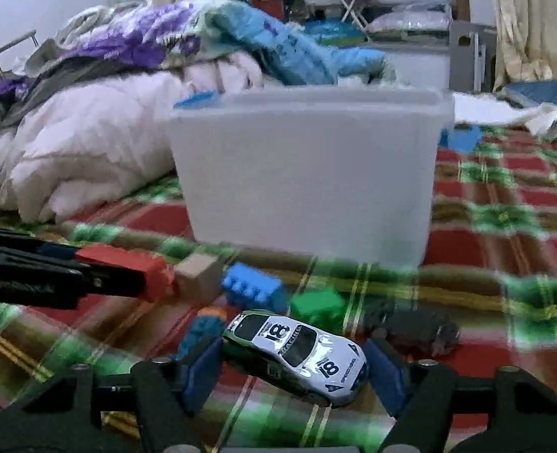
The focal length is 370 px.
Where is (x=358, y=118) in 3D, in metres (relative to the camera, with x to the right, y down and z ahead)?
(0.056, -0.078, 0.258)

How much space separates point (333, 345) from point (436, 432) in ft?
0.229

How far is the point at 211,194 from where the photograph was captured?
13.86 inches

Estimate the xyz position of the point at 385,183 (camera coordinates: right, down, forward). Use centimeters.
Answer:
(8.1, -3.3, 27.8)

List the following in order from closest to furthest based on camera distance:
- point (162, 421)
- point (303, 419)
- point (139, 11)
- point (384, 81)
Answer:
1. point (162, 421)
2. point (303, 419)
3. point (139, 11)
4. point (384, 81)

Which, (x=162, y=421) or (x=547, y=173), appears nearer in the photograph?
(x=162, y=421)

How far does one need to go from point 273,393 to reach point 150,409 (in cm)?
14.2

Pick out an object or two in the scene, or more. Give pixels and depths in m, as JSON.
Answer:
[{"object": "white race car", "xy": [296, 351], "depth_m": 0.126}]

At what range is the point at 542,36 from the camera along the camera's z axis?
1448 mm

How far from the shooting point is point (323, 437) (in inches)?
6.58

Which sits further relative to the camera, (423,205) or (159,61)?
(159,61)

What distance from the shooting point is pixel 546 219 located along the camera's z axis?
1.176ft

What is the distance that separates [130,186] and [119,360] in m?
0.359

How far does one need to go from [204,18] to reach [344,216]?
479mm

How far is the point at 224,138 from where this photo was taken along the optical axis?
1.018ft

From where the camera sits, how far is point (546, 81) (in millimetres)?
995

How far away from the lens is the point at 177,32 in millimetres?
579

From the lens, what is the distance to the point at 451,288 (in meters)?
0.271
